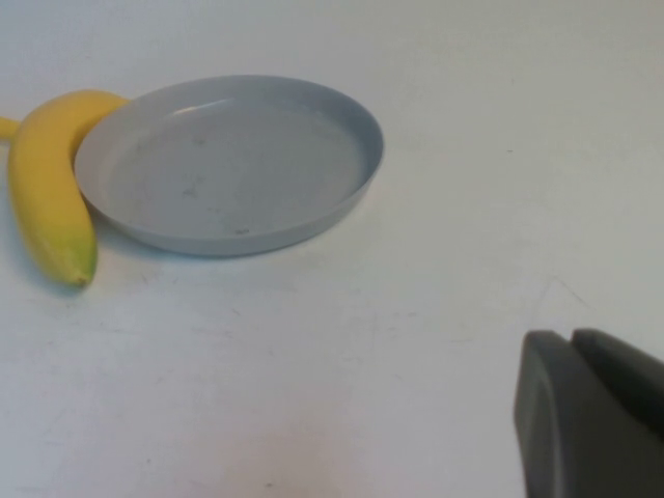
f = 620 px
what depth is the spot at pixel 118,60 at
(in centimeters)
It's 47.8 cm away.
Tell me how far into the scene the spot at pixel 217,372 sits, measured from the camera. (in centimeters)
Roughly 26.0 cm from the viewpoint.
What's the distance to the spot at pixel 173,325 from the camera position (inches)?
Around 11.0 in.
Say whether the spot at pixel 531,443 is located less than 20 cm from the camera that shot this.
yes
